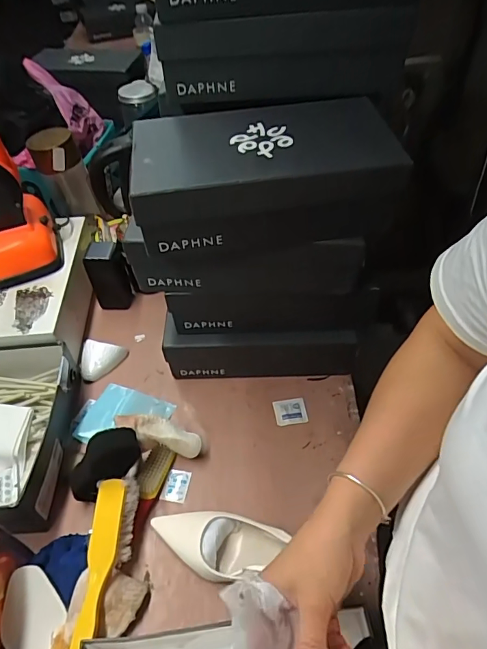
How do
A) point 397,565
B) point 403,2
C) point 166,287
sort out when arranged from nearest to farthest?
point 397,565, point 403,2, point 166,287

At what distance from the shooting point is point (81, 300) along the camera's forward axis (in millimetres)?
796

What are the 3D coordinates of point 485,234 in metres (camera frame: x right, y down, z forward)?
(0.164, -0.061, 0.309)

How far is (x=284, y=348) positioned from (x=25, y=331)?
39.7cm

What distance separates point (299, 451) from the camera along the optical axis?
0.676 meters

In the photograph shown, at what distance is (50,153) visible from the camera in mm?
794

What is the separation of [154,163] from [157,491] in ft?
1.401

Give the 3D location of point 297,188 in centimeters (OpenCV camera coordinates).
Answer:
(5.7, -14.4, 48.0)

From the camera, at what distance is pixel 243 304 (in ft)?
2.145

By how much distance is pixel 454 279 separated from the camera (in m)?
0.350

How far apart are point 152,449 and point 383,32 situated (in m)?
0.610

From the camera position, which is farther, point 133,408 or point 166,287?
point 133,408

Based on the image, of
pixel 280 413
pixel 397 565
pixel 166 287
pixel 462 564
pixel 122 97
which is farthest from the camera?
pixel 122 97

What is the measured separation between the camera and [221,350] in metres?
0.705

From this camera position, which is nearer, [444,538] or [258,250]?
[444,538]

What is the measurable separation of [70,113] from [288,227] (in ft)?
2.365

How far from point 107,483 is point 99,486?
11 mm

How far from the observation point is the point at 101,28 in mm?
1639

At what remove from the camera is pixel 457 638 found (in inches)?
11.74

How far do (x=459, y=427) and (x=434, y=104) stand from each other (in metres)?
0.734

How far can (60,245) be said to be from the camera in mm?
807

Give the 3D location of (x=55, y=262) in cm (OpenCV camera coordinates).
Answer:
(-31.9, -10.5, 77.4)

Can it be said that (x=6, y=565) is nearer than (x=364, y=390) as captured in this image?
Yes
